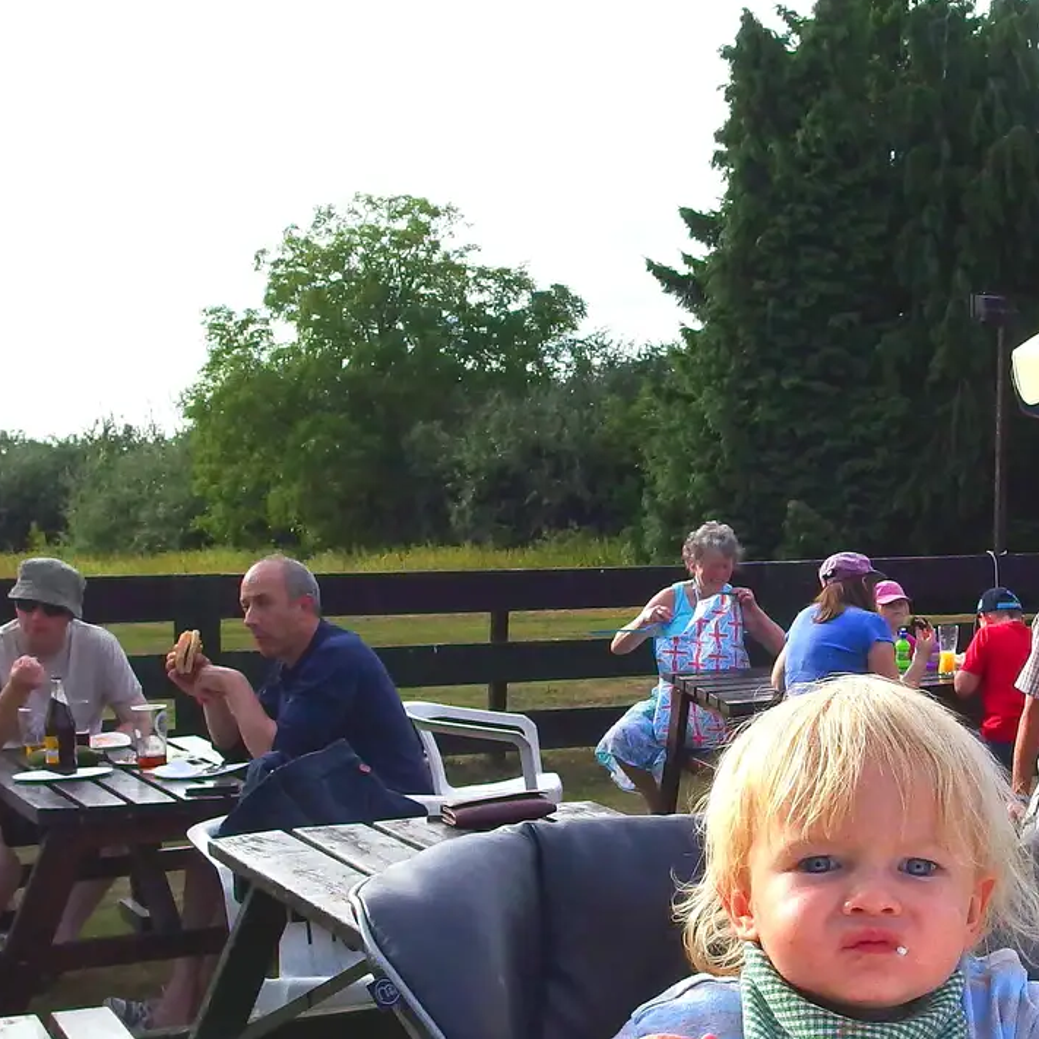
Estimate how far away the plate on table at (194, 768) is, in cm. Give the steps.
Opposite edges: (147, 770), (243, 770)
True size ≈ 27.6 cm
Size in pixels = 243 − 147 = 96 px
Focal length ≈ 1970 px
Depth = focal length × true size ÷ size in pixels = 1970 × 27.6 ÷ 96 = 566.4 cm
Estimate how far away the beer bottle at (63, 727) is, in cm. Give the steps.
Opposite edges: (57, 679), (61, 775)
True size ≈ 28.6 cm
Size in pixels = √((61 − 57)² + (775 − 679)²) = 96 px
Depth = focal length × true size ÷ size in pixels = 1970 × 28.6 ÷ 96 = 586.9 cm
